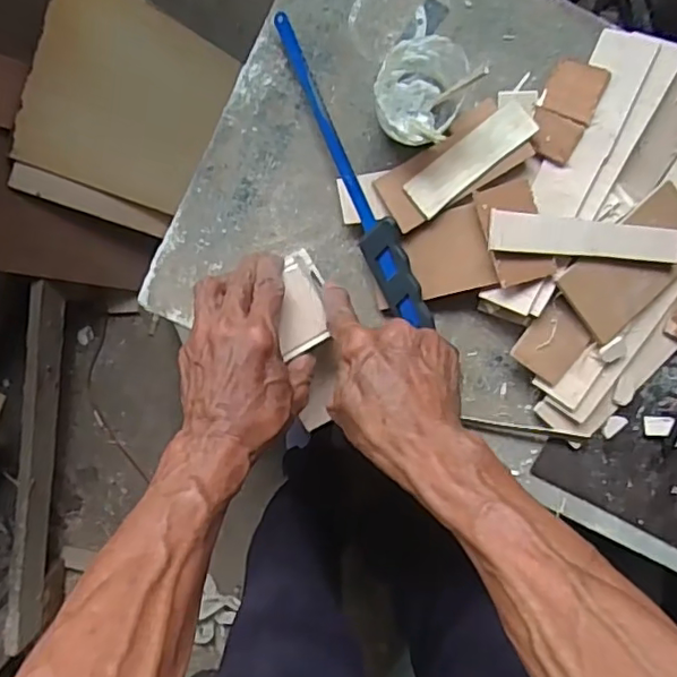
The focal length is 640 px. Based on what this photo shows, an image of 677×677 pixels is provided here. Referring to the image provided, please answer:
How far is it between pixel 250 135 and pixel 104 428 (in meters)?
0.77

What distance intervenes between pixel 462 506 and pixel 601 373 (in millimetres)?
208

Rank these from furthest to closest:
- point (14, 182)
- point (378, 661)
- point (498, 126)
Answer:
point (378, 661)
point (14, 182)
point (498, 126)

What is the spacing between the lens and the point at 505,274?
1.506 ft

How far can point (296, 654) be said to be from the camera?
0.53 metres

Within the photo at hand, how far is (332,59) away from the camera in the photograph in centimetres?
48.0

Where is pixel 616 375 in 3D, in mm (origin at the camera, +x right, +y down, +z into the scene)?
(209, 28, 484)

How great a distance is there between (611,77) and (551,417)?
0.25 meters

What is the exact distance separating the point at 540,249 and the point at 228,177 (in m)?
0.24

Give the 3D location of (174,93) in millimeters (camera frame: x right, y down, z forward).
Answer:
(-229, -343, 901)

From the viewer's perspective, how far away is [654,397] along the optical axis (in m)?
0.50

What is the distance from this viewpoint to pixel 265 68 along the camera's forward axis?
1.577 feet

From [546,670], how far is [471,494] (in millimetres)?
86

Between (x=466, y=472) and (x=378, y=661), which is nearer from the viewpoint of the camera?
(x=466, y=472)

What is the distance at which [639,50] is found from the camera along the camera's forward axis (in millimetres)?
455

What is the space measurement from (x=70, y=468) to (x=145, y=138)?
578 millimetres

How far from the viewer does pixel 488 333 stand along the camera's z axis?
502 millimetres

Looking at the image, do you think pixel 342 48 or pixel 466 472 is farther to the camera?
pixel 342 48

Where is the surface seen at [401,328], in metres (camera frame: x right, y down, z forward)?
(0.039, -0.006, 0.396)

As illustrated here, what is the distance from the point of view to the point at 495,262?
0.46 metres

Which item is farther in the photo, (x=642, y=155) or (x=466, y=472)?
(x=642, y=155)

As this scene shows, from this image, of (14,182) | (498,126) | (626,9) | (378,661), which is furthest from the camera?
(378,661)

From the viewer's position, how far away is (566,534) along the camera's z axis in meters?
0.32
